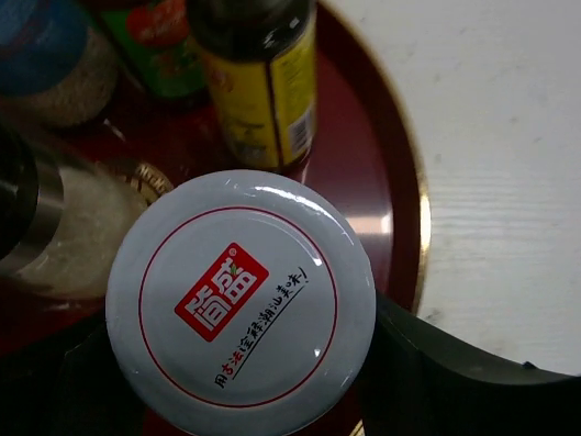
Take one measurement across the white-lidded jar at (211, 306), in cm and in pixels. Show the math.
True size ≈ 5.8 cm
Endpoints: (107, 306), (373, 306)
Size in pixels = 373 - 107 = 266 px
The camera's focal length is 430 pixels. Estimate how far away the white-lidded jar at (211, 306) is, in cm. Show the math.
Distance from the camera = focal length × true size / size in pixels = 430 × 5.8 / 266 = 9.4 cm
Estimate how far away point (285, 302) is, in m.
0.094
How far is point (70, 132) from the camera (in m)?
0.232
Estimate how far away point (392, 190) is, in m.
0.209
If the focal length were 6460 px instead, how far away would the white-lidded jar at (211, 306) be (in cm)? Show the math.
Distance from the camera = focal length × true size / size in pixels = 6460 × 5.8 / 266 = 140.9 cm
